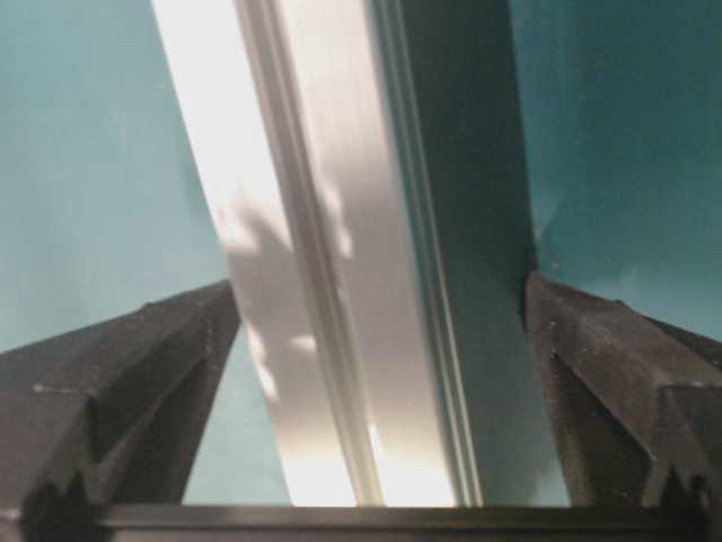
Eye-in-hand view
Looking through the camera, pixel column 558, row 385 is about 0.14m away.
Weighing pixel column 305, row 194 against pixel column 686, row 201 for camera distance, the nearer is pixel column 305, row 194.
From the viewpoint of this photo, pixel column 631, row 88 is 0.15m away.
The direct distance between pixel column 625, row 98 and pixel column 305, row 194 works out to 0.08m.
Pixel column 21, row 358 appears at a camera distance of 0.10m.
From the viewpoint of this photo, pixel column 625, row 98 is 0.15m away.
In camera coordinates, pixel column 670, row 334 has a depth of 0.11m.
